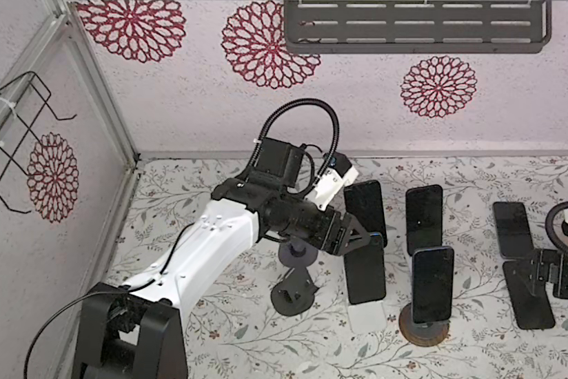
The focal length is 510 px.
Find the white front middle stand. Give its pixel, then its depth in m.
(368, 318), 0.958 m
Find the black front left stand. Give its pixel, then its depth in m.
(296, 291), 0.946 m
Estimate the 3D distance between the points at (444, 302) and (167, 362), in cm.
52.7
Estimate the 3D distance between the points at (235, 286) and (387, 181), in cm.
42.3
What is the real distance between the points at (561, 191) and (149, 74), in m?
0.95
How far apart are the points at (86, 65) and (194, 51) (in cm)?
22.0
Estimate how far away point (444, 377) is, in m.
0.90
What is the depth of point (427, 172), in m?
1.21
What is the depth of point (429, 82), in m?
1.14
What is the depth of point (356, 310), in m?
0.95
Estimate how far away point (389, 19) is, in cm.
95.4
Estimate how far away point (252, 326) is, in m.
0.96
